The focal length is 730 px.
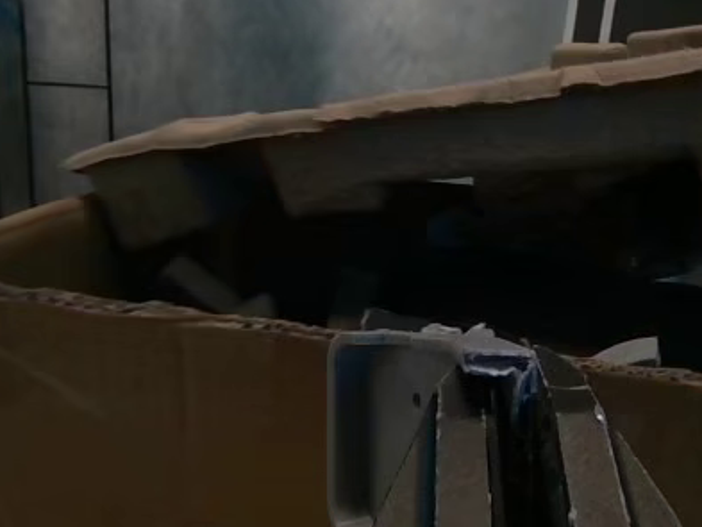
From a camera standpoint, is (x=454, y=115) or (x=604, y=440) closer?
(x=604, y=440)

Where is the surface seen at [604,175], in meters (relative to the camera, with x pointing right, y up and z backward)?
(0.108, 0.038, -0.298)

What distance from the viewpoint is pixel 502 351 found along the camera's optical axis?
0.317 ft

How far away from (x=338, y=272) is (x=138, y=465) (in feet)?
0.430

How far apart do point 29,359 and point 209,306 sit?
0.304 feet

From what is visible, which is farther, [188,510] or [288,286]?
[288,286]

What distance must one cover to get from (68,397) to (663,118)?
233 millimetres

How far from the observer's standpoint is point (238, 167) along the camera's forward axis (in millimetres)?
338

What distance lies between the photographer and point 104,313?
22.0 centimetres

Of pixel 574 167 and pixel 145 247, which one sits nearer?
pixel 574 167

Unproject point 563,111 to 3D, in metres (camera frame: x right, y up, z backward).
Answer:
(0.085, 0.061, -0.282)

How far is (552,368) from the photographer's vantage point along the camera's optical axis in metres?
0.091

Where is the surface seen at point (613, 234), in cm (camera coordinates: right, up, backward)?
(12.9, 1.4, -34.2)

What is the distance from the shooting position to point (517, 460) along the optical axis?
3.42 inches

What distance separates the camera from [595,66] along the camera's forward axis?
0.274 meters

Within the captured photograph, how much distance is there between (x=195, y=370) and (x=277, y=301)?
11.3cm

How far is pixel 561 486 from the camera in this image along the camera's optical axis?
0.240ft

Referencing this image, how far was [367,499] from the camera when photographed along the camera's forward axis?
128 millimetres

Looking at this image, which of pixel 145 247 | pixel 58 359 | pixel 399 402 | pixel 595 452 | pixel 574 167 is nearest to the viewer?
pixel 595 452

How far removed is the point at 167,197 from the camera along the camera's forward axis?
13.65 inches

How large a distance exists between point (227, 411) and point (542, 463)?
0.499 feet

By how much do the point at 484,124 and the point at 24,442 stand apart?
0.665ft

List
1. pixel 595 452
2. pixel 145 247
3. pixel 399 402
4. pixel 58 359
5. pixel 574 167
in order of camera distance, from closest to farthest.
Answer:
pixel 595 452
pixel 399 402
pixel 58 359
pixel 574 167
pixel 145 247
